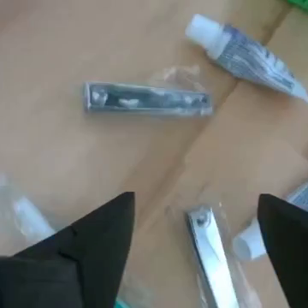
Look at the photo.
The clipper seen at (203, 244) has a depth from the camera of 15.4 cm.
Lining my fingers up with the clipper seen at (203, 244) takes a sideways move of 0.5 cm right.
The gripper, to aim squarely at the clipper seen at (203, 244), must move in the image down.
